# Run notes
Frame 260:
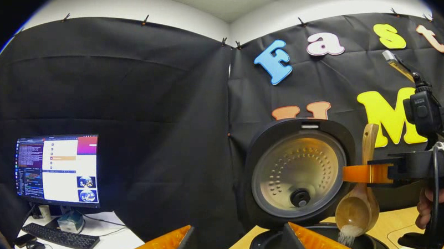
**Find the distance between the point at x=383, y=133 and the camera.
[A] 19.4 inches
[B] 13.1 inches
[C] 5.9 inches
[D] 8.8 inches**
A

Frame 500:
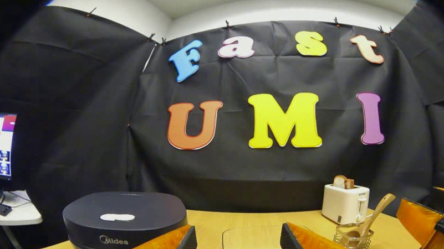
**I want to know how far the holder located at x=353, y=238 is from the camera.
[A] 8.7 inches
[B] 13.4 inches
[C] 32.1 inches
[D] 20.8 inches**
A

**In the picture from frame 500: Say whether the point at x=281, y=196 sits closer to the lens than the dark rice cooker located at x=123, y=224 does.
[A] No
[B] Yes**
A

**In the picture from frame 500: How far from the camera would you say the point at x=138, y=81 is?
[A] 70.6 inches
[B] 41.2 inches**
B

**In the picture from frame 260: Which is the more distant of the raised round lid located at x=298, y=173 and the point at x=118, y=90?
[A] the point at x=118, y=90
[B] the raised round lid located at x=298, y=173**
A

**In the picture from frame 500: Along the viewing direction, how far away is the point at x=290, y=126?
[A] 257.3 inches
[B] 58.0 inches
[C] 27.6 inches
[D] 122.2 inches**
C

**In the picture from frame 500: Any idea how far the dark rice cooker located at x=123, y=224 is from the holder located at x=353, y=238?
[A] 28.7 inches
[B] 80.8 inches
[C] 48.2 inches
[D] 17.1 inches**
D

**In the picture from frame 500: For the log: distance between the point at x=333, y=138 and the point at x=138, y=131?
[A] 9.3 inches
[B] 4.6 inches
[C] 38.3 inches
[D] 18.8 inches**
C

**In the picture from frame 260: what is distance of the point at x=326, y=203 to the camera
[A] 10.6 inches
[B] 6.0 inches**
A

